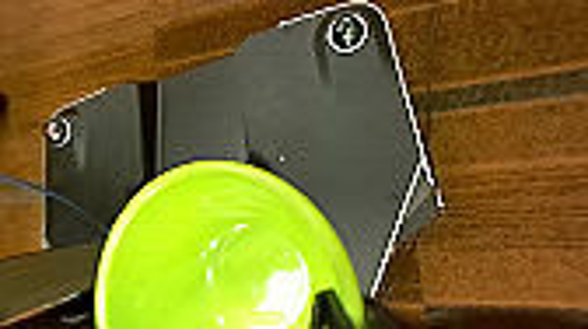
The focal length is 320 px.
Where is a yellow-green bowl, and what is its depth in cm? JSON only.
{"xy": [218, 253], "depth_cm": 16.9}
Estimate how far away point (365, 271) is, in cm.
36.7
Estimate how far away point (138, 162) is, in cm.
53.0
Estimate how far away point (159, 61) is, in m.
0.855
